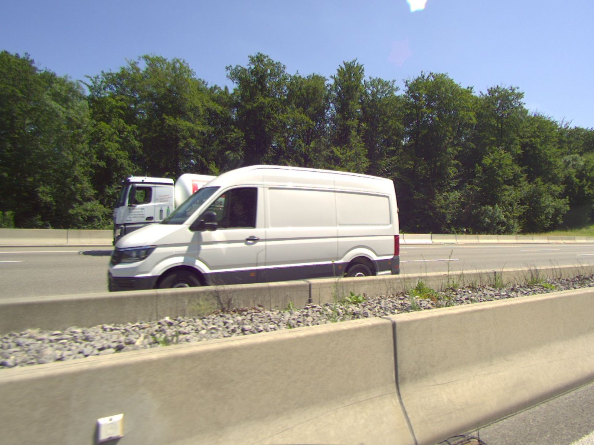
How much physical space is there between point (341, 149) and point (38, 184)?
44.4 m

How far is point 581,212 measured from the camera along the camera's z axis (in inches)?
2811

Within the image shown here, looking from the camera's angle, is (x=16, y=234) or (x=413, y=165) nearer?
(x=16, y=234)

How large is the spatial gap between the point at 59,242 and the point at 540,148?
79.7 meters

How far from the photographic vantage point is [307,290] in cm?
418

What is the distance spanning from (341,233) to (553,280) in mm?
3779

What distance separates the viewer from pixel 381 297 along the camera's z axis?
13.7 ft

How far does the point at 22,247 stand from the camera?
52.1ft

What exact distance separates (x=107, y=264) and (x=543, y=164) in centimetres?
8243

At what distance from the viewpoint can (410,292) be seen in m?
4.53

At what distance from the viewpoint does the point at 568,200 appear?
71.6 meters

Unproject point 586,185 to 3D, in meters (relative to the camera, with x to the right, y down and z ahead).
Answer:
(57.23, -6.97, 70.82)

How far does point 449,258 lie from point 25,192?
48.0 meters

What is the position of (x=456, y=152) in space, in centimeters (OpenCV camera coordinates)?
(3436, -1449, 7810)

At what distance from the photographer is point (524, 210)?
217 ft

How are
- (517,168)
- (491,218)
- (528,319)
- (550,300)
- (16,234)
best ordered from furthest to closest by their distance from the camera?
(517,168) → (491,218) → (16,234) → (550,300) → (528,319)

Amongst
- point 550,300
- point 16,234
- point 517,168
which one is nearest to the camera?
point 550,300

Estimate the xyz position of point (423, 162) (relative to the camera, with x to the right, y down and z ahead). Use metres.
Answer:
(21.99, -9.93, 62.79)

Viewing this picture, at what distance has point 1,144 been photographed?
4134 cm

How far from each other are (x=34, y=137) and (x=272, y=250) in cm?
4909

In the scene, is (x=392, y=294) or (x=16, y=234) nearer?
(x=392, y=294)

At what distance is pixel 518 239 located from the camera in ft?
130
